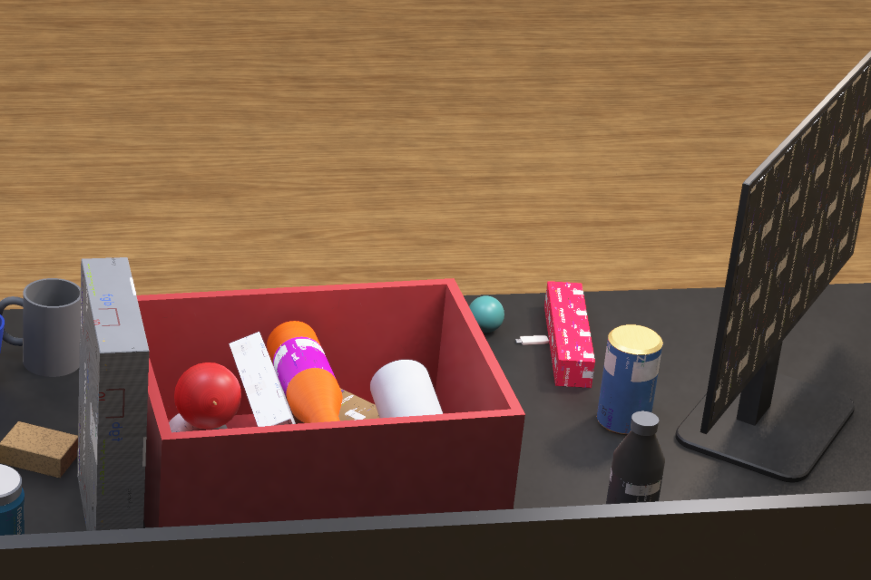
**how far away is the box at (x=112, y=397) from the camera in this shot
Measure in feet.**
8 ft

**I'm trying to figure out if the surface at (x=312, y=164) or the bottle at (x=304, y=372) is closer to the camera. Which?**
The bottle at (x=304, y=372)

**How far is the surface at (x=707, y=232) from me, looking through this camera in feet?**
15 ft

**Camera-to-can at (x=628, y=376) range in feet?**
9 ft

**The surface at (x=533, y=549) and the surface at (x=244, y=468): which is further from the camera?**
The surface at (x=244, y=468)

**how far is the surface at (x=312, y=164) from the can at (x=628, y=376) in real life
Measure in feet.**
7 ft

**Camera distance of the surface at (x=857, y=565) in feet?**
8 ft

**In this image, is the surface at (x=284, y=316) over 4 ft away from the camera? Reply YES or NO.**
YES

